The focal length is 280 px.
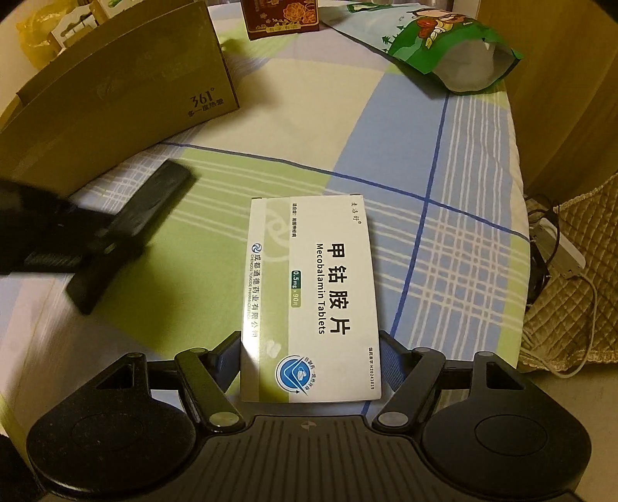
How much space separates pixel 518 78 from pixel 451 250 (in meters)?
0.541

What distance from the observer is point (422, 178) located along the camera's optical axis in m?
0.206

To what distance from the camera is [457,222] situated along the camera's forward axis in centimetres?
19.0

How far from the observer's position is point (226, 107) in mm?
250

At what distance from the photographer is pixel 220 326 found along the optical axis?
0.178 m

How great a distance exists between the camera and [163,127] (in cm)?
23.8

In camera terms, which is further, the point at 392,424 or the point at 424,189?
the point at 424,189

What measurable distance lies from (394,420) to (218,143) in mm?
260

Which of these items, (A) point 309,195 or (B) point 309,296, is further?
(A) point 309,195

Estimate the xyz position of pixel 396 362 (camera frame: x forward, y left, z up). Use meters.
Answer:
(0.106, -0.035, -0.038)

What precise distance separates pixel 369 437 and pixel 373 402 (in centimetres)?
9.3

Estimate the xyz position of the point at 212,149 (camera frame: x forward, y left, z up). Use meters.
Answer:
(0.240, 0.087, 0.109)

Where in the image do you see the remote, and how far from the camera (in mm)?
[153, 201], 207 mm

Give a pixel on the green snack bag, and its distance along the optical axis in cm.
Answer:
(455, 50), 19.5 cm

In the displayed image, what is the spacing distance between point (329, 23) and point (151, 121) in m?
0.311

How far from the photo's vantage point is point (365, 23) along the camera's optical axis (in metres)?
0.276

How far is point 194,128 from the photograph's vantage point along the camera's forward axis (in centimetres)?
25.6

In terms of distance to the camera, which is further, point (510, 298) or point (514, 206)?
point (514, 206)

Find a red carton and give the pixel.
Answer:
(283,17)

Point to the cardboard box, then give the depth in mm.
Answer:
(126,104), 195 mm

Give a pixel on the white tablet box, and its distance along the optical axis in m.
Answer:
[310,302], 0.135 m

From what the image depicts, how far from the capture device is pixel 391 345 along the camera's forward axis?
0.380 ft
